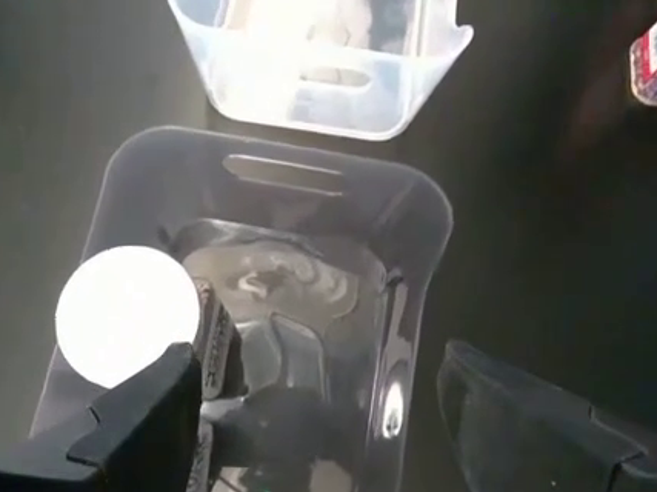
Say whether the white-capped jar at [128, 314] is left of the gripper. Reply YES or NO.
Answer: YES.
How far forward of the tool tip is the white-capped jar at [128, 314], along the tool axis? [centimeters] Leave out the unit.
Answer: 4.9
